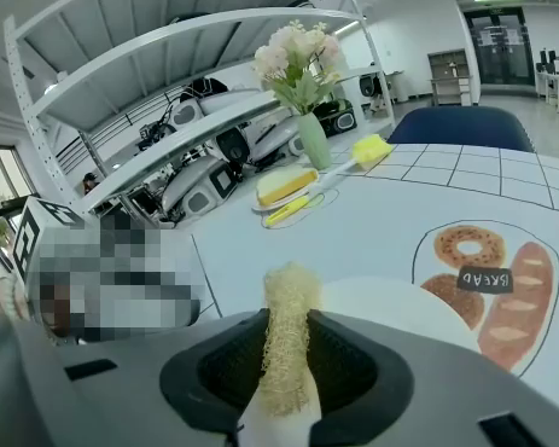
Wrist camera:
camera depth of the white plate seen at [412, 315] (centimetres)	10.0
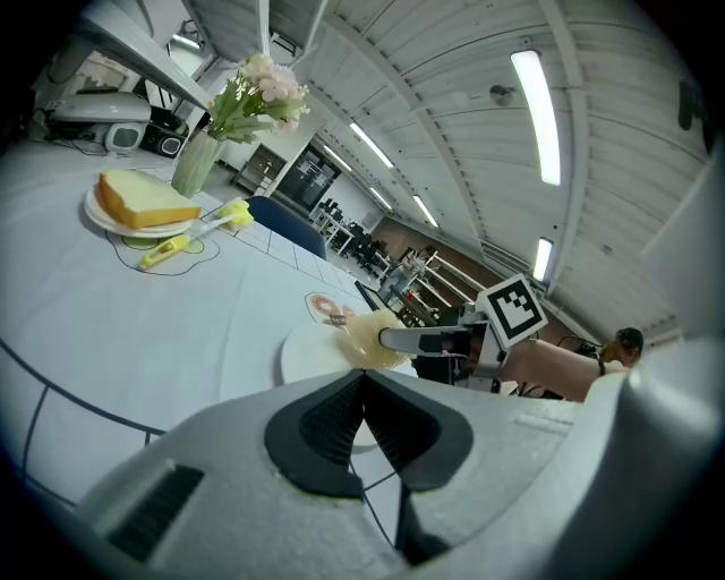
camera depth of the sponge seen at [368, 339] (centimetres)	22.1
